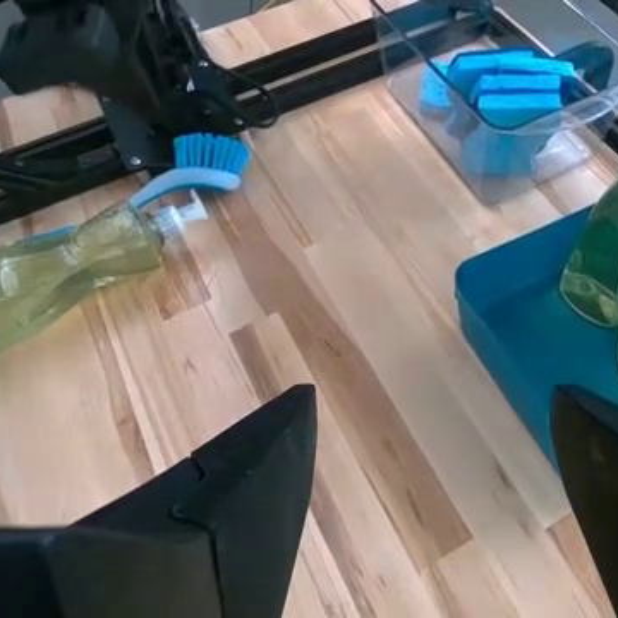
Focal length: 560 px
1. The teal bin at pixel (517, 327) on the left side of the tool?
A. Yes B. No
B
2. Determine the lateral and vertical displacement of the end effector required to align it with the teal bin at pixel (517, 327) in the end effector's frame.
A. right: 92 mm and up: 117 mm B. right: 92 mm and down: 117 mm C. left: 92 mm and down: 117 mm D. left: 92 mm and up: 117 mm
B
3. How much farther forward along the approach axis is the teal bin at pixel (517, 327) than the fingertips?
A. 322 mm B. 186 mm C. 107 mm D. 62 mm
A
